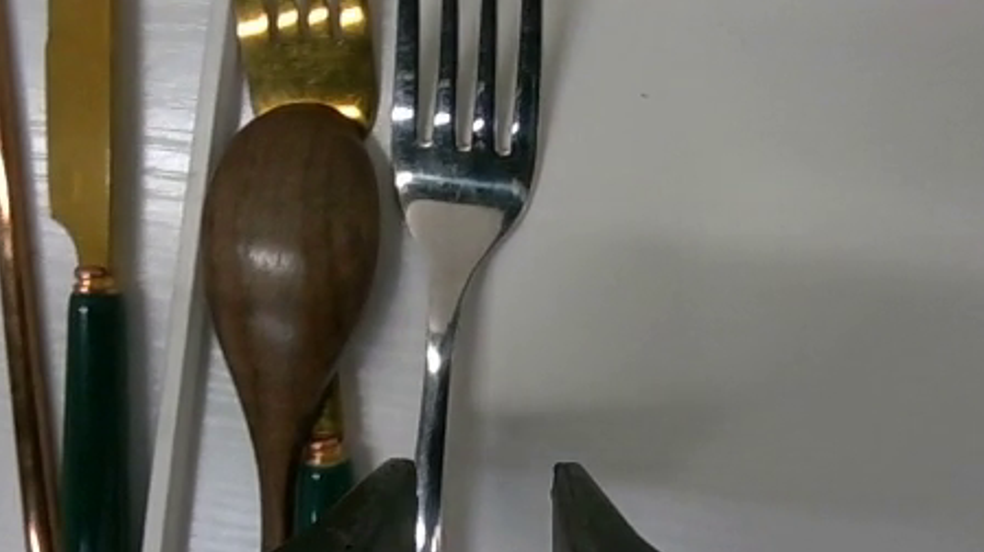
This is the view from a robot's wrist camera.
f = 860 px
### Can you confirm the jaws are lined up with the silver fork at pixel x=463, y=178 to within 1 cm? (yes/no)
no

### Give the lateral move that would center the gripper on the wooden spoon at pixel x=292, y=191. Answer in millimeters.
32 mm to the left

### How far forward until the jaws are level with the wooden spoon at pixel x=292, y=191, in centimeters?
approx. 3.4 cm

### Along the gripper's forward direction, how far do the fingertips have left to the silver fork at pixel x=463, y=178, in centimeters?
approx. 4.4 cm

